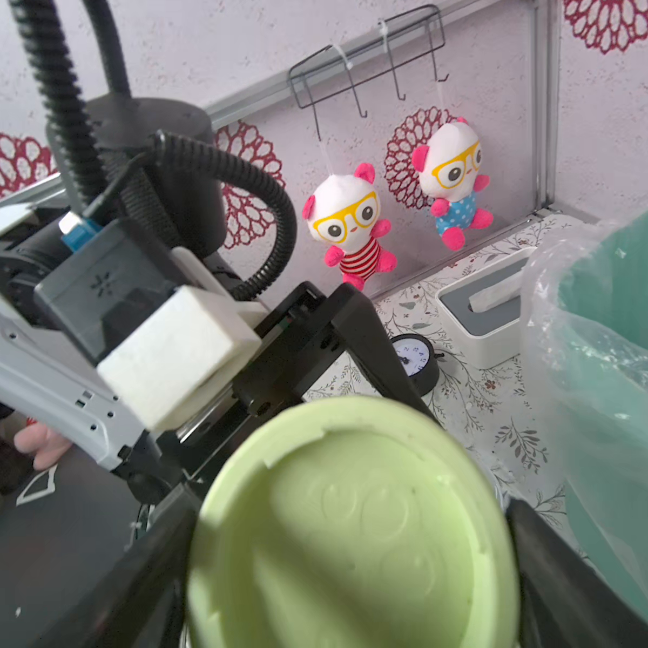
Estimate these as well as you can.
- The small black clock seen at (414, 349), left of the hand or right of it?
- Relative to my fingers, the small black clock seen at (414, 349) is on my right.
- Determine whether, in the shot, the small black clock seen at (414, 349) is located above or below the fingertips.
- The small black clock seen at (414, 349) appears above the fingertips in the shot.
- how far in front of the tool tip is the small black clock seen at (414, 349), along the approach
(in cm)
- The approach-axis offset between the TCP and the small black clock seen at (414, 349) is 39.4 centimeters.
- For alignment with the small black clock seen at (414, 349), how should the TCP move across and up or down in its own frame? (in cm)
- The alignment correction needed for the small black clock seen at (414, 349) in the tool frame is 9.0 centimeters right and 18.9 centimeters down.
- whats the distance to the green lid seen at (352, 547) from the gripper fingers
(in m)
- The distance separating the green lid seen at (352, 547) from the fingertips is 0.014 meters.
